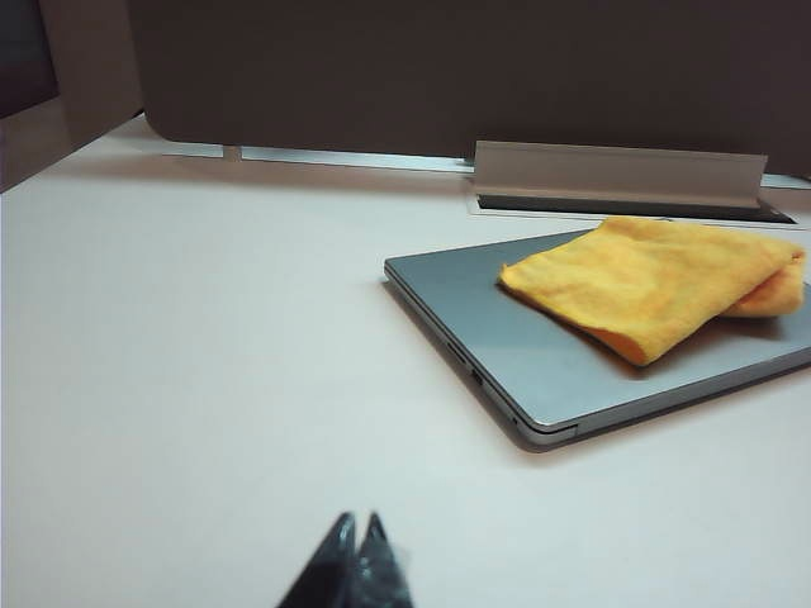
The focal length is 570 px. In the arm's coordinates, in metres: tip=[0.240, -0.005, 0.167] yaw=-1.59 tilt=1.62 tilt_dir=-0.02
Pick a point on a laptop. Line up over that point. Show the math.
Laptop: pixel (532, 347)
Spot straight below the gripper: below the picture
Error right in the picture ≈ 0.090 m
Error up in the picture ≈ 0.268 m
Picture right, in the arm's axes = (cos(yaw), sin(yaw)) = (cos(-1.59), sin(-1.59)) = (-0.019, -1.000)
Picture up, in the arm's axes = (-sin(yaw), cos(yaw)) = (1.000, -0.019)
Move = error right × picture right + error up × picture up = 0.090 × (-0.019, -1.000) + 0.268 × (1.000, -0.019) = (0.266, -0.095) m
New position = tip + move = (0.240, -0.005) + (0.266, -0.095) = (0.506, -0.100) m
Length of the move = √(0.266² + (-0.095)²) = 0.282 m
Lined up before moving (within 0.02 m)? 0.282 ≥ 0.02, so no
